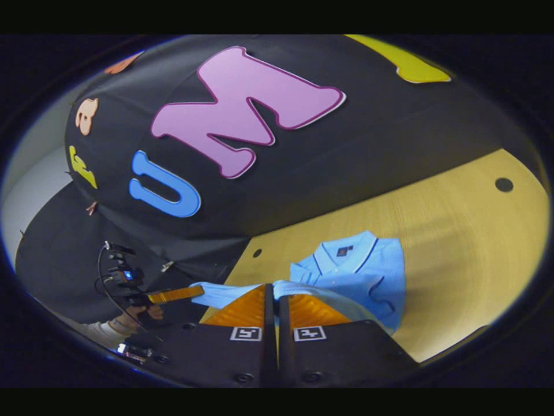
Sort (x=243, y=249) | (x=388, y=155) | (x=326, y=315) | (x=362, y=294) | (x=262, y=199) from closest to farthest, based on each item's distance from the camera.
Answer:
1. (x=326, y=315)
2. (x=362, y=294)
3. (x=388, y=155)
4. (x=262, y=199)
5. (x=243, y=249)

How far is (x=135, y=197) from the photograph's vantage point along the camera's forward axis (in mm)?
578

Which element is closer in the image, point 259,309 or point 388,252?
point 259,309

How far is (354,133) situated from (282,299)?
0.418 meters

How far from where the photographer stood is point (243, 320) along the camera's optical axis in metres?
0.084

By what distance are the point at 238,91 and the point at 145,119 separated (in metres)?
0.313

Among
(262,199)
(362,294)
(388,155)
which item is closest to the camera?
(362,294)

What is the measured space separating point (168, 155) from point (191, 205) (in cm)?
22.7

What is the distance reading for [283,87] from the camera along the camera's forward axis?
0.320 m

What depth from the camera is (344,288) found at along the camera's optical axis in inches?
13.47

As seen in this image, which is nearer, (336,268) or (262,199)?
(336,268)

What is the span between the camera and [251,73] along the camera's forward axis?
0.297m

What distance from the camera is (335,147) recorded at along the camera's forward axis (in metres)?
0.422

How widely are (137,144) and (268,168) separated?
450 mm

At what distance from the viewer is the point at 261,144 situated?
44.6cm

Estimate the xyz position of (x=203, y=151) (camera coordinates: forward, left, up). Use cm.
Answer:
(46.6, 20.5, 18.0)

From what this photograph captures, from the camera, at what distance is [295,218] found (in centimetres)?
70.1

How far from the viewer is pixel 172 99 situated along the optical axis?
0.346 meters

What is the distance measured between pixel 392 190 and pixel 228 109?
1.762 feet

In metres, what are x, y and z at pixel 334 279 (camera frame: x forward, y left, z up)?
(0.387, -0.135, -0.188)

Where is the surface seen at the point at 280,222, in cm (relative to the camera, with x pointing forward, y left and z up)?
(75.2, -1.6, -6.8)

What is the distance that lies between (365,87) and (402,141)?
17.7 cm

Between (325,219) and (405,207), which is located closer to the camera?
(405,207)
